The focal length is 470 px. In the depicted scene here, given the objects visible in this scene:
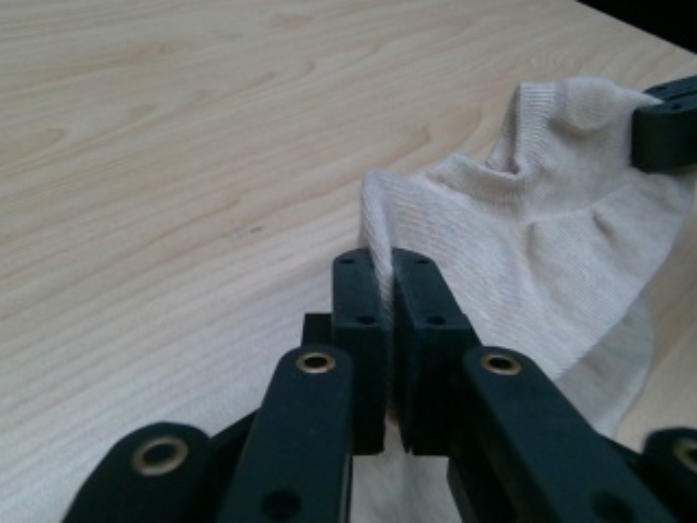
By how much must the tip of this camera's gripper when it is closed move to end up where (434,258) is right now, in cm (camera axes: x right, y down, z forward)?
(1.9, -0.9, 2.7)

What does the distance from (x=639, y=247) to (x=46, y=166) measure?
0.256 meters

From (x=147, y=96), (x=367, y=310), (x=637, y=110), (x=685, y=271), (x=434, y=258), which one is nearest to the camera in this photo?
(x=367, y=310)

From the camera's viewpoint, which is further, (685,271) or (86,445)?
(685,271)

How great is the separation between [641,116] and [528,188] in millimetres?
45

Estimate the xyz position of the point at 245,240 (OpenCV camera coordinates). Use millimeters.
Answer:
(-47, -9, 212)

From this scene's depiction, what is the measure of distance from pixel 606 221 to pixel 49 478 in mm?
200

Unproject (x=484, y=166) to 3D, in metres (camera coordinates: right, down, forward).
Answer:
(0.048, -0.034, 0.170)

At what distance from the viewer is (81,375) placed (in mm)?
160

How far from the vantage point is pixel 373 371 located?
0.081 meters

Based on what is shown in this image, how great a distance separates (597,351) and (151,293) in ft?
0.590

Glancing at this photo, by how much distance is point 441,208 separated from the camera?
0.486 ft

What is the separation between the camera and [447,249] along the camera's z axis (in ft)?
0.469

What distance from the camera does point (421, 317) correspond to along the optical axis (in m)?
0.081

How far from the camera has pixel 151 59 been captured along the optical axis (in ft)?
0.988

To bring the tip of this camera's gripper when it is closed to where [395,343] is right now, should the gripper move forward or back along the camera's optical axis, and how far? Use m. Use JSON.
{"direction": "back", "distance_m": 0.022}

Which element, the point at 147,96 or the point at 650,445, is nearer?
the point at 650,445

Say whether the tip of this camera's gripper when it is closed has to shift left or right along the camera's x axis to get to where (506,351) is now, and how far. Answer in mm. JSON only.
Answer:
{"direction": "right", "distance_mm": 19}

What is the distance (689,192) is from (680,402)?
0.084 meters

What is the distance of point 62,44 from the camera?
0.298 metres

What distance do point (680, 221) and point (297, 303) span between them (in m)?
0.146

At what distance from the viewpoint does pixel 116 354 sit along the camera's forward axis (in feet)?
0.549

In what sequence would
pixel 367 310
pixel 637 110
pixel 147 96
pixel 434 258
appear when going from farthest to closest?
pixel 147 96 → pixel 637 110 → pixel 434 258 → pixel 367 310

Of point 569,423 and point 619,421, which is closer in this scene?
point 569,423

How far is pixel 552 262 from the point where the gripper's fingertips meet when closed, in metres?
0.071

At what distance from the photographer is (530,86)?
0.568 ft

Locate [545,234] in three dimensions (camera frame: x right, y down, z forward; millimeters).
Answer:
(67, -9, 162)
